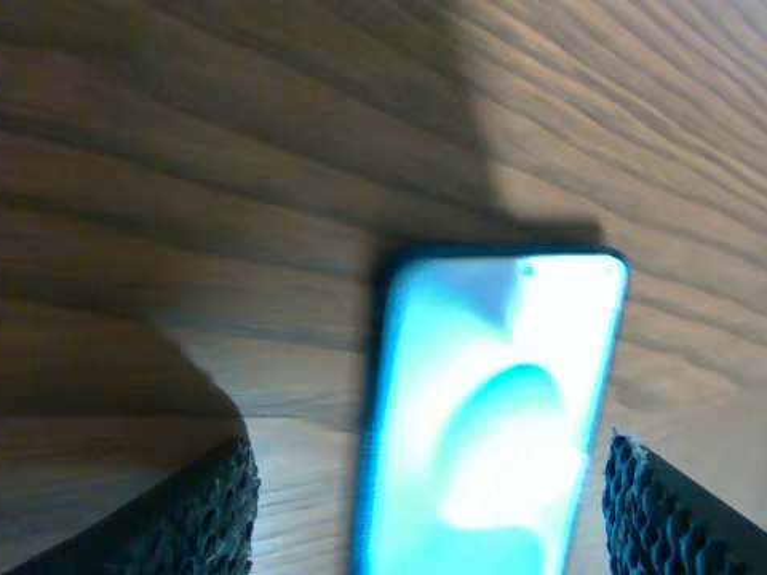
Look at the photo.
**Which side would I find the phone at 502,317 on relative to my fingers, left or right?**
Aligning the TCP with the phone at 502,317 requires a shift to the right.

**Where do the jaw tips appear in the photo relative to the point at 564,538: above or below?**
In the photo, the jaw tips are above the point at 564,538.

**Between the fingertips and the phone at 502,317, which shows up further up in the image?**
The phone at 502,317 is further up in the image.

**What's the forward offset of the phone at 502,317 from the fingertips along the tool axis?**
Depth-wise, along the approach, the phone at 502,317 lies in front of the fingers by 3.0 centimetres.

